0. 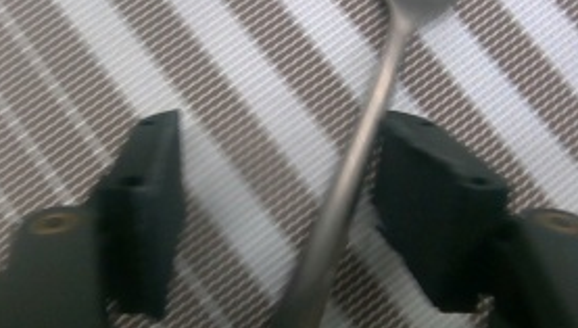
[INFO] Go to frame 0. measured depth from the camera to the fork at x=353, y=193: 106 millimeters
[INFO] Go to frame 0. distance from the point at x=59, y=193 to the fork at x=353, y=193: 69 millimeters
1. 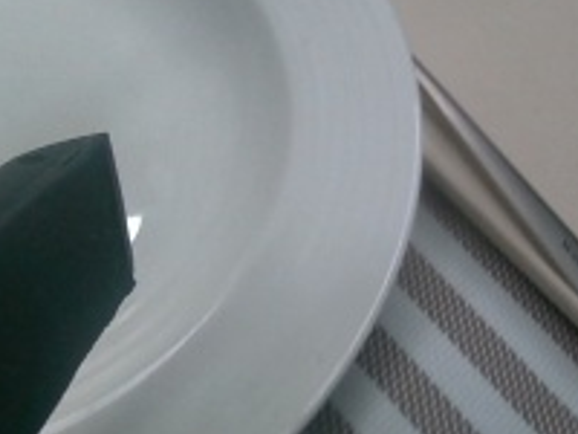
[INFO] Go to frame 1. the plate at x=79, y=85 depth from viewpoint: 176 millimeters
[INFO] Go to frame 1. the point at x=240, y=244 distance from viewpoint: 146 millimeters
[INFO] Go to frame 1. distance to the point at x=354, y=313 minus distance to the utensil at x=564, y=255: -41 millimeters
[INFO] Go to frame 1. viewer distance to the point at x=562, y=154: 182 millimeters
